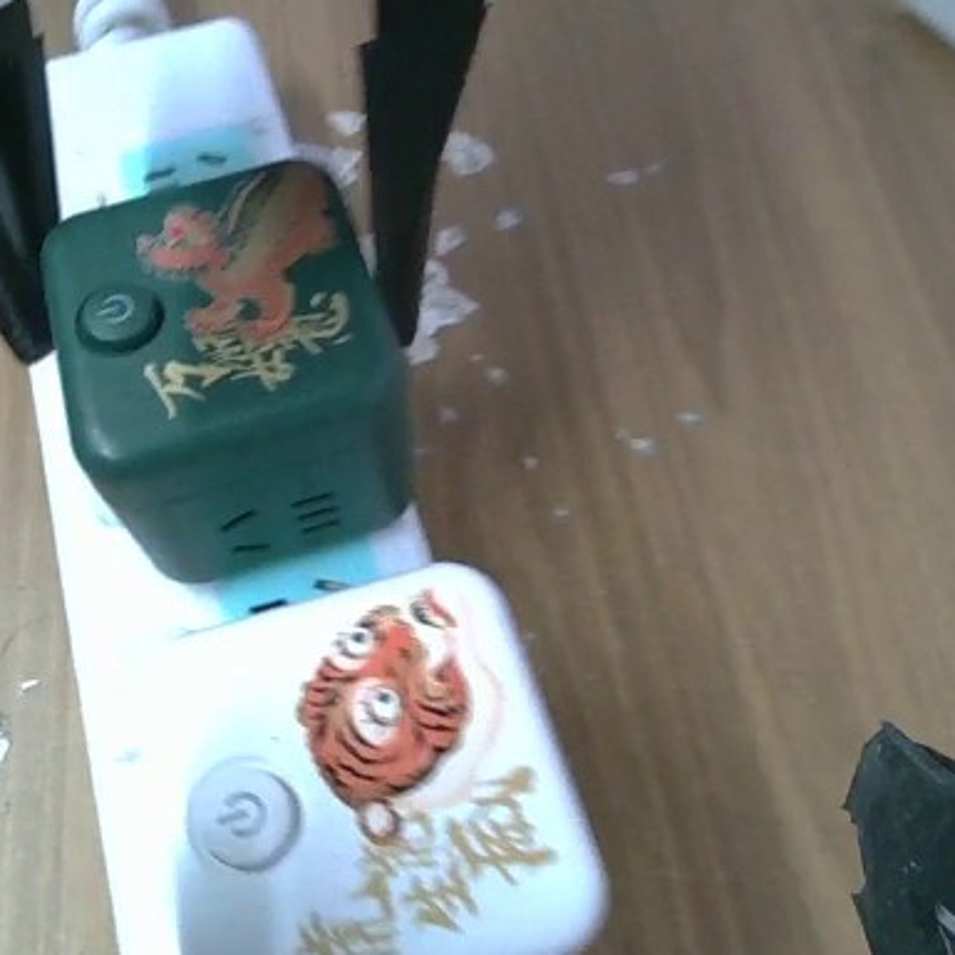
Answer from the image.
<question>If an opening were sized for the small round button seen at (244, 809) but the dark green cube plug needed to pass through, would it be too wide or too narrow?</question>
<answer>too narrow</answer>
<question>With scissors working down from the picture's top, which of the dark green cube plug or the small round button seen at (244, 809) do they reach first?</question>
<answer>the dark green cube plug</answer>
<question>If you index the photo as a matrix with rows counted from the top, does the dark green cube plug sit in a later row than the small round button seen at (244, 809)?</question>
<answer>no</answer>
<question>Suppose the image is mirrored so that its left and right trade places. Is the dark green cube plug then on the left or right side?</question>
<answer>right</answer>
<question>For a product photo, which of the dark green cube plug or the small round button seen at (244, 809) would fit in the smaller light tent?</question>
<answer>the small round button</answer>
